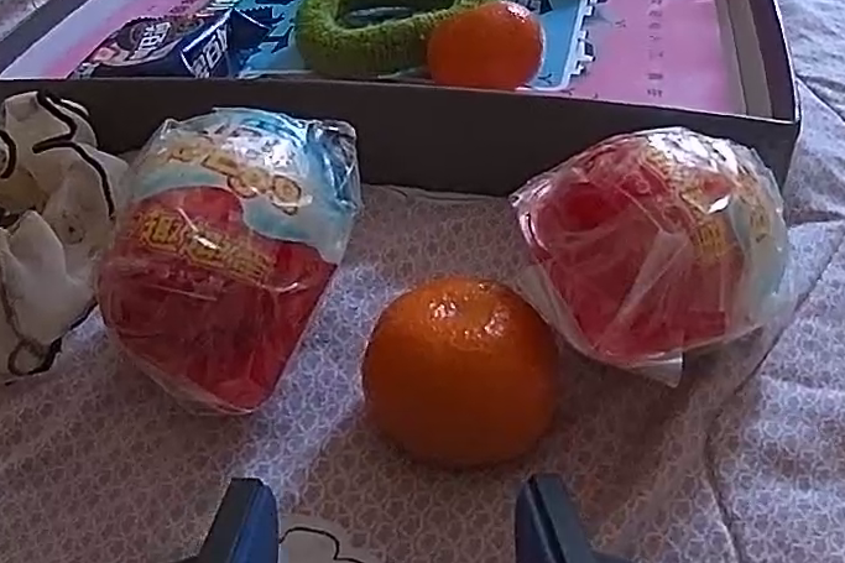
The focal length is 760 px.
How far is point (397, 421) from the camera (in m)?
0.151
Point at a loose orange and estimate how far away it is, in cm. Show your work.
Pixel: (459, 370)
Endpoints: (361, 372), (559, 372)
Apparent span = 559 - 361 = 198 px
Real span ≈ 4.0 cm
Depth = focal length * real span / apparent span = 760 * 4.0 / 198 = 15.4 cm
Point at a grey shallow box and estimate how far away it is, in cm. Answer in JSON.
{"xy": [386, 142], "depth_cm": 21.9}
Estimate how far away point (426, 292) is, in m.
0.156
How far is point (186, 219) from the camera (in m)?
0.146
